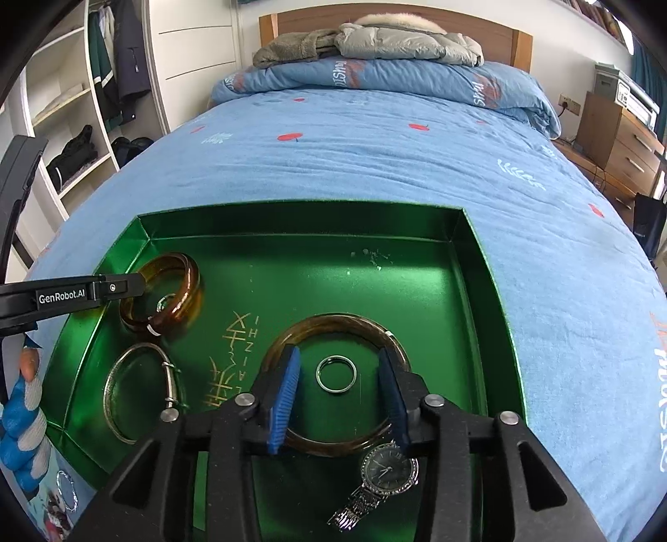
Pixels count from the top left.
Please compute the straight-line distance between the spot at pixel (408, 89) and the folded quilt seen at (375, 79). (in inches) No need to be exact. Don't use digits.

five inches

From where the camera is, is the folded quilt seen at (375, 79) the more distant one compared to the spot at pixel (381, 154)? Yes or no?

yes

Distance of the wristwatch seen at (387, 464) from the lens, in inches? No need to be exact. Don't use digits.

three inches

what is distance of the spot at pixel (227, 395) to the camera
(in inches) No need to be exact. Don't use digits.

five inches

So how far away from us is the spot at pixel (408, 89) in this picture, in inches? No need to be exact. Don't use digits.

twenty-nine inches

